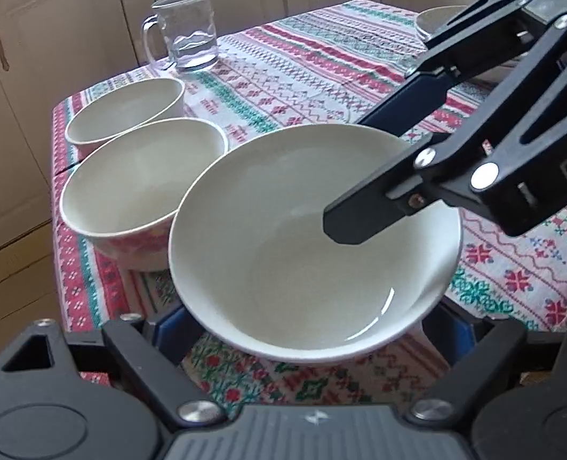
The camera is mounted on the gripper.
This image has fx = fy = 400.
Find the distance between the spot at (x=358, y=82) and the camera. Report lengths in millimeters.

Measured from the camera, the spot at (x=358, y=82) is 379 millimeters away.

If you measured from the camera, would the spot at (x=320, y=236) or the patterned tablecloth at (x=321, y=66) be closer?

When the spot at (x=320, y=236) and the patterned tablecloth at (x=321, y=66) are compared by distance to the camera, the closer is the spot at (x=320, y=236).

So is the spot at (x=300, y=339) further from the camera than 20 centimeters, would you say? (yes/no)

no

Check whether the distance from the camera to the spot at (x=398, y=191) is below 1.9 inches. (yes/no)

no

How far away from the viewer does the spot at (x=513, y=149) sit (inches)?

The estimated depth of the spot at (x=513, y=149) from the camera is 3.0 inches.

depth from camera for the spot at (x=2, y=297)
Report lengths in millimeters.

Measured from the camera, the spot at (x=2, y=297) is 1010 millimeters away.

